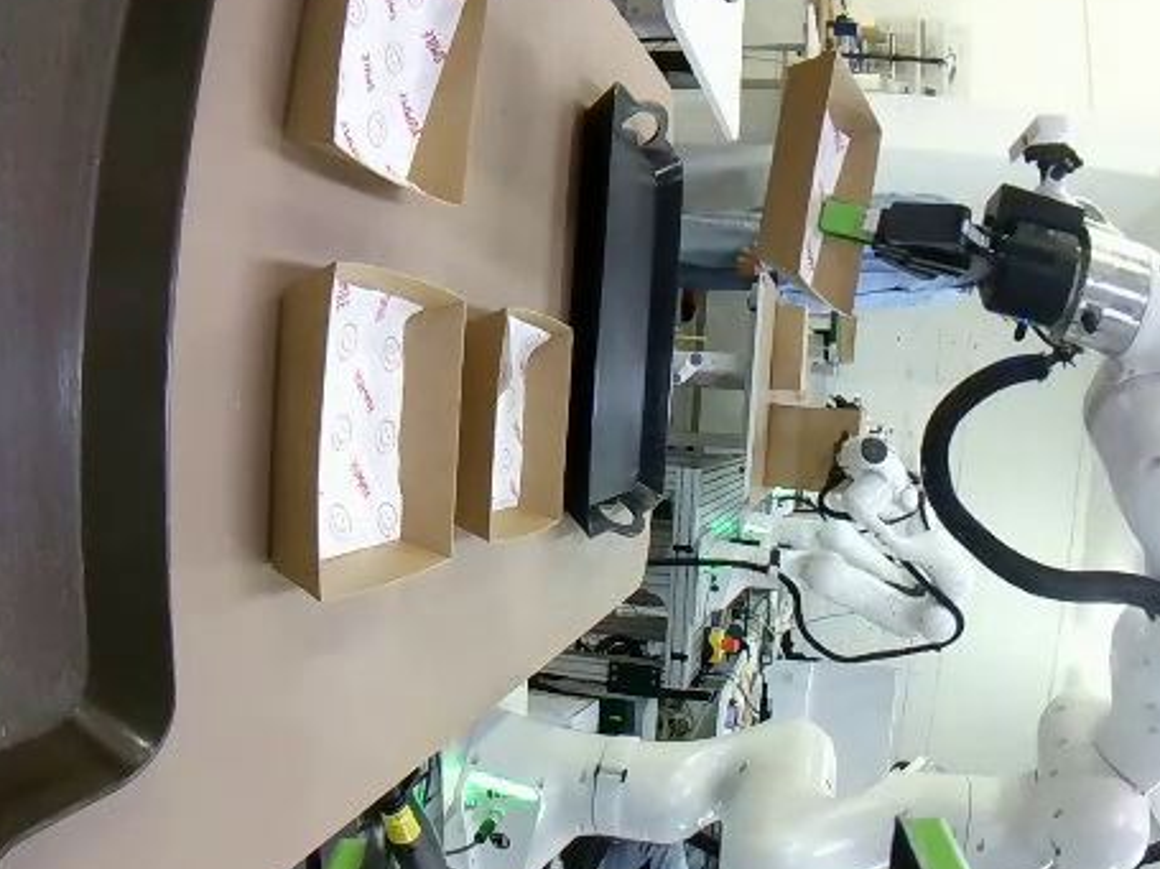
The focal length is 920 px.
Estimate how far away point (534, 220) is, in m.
0.634
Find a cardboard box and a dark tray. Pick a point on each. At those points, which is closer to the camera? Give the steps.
Cardboard box: at (317, 304), depth ~ 35.7 cm
Dark tray: at (26, 54), depth ~ 20.1 cm
Compare the depths: 20.1 < 35.7
Closer to the camera: dark tray
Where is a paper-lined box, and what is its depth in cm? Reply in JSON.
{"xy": [391, 42], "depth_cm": 40.7}
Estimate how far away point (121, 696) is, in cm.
27.2
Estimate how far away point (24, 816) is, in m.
0.217
